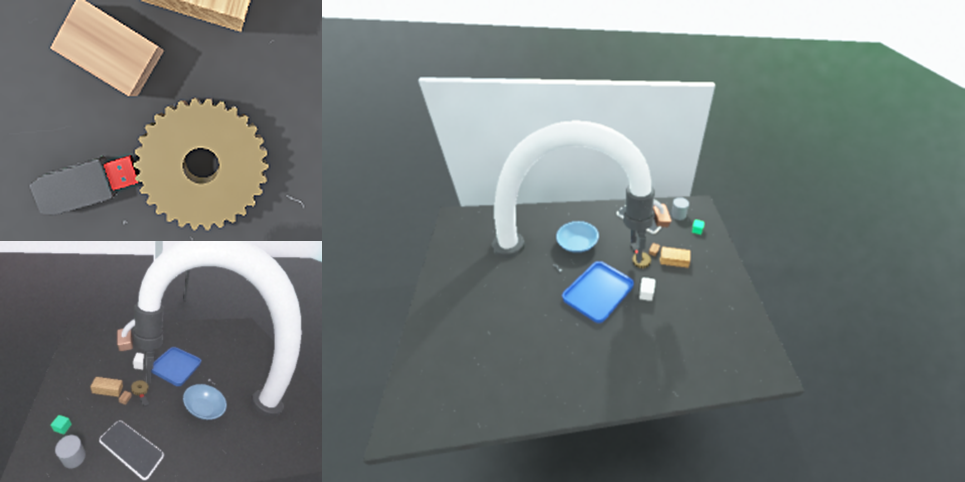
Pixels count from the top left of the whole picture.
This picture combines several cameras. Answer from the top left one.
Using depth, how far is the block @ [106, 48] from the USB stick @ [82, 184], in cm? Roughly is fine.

6 centimeters

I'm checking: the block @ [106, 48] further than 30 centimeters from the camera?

no

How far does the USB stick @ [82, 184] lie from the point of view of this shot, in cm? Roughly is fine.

18 centimeters

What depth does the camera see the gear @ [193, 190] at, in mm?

167 millimeters

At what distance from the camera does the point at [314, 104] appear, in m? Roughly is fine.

0.17 meters

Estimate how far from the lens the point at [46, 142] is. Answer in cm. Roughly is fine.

19 centimeters

